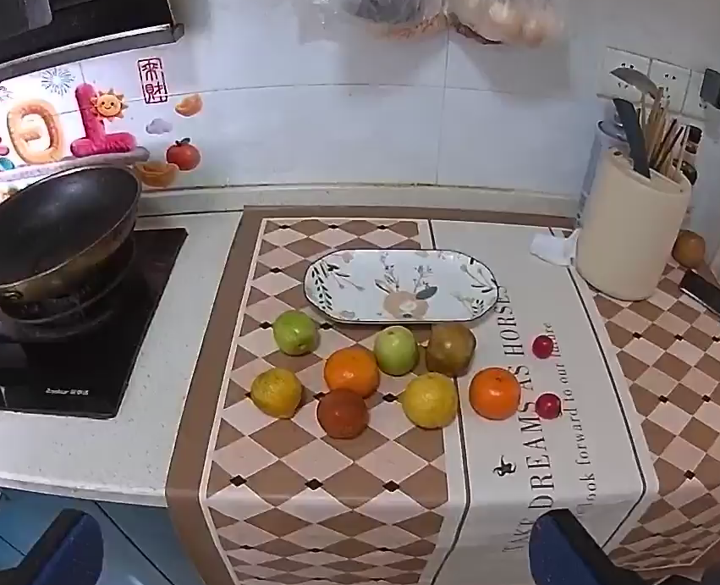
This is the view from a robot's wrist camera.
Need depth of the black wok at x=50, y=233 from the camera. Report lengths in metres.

The depth is 0.761 m.

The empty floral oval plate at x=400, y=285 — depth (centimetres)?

The depth is 76.9 cm.

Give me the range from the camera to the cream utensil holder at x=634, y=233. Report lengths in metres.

Roughly 0.702 m from the viewpoint.

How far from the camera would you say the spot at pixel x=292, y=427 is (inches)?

The spot at pixel x=292, y=427 sits about 23.1 in away.

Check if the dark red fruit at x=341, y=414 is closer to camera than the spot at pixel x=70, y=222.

Yes

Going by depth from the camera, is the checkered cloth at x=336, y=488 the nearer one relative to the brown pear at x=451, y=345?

Yes

